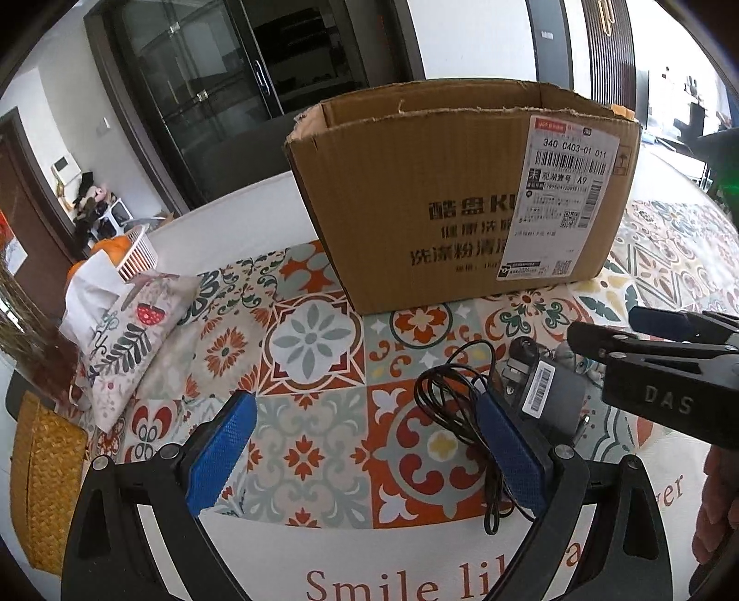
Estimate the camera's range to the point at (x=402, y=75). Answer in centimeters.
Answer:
103.3 centimeters
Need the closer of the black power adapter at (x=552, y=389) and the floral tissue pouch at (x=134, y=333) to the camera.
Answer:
the black power adapter
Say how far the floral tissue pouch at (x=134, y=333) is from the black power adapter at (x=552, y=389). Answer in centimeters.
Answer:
38.5 centimeters
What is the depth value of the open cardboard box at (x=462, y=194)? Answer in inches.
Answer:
5.8 inches
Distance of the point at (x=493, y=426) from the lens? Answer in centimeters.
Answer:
9.2 centimeters
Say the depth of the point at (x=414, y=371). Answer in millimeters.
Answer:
197 millimeters
